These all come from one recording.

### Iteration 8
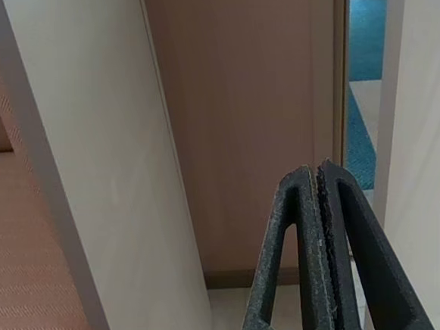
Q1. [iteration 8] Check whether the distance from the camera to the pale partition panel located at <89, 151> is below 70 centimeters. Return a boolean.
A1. true

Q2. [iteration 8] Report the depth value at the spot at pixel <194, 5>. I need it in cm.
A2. It's roughly 79.5 centimeters from the lens.


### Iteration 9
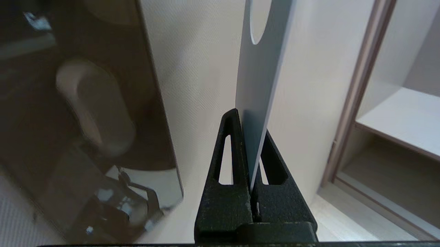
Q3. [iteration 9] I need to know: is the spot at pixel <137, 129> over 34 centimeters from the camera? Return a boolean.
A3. false

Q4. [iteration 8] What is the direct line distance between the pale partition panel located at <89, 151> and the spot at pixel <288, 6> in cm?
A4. Looks like 47.4 centimeters.

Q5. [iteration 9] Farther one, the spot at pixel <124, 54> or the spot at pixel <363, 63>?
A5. The spot at pixel <363, 63> lies farther out.

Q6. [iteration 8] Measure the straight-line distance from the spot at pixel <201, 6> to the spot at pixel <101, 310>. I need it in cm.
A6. Straight line: 52.6 centimeters.

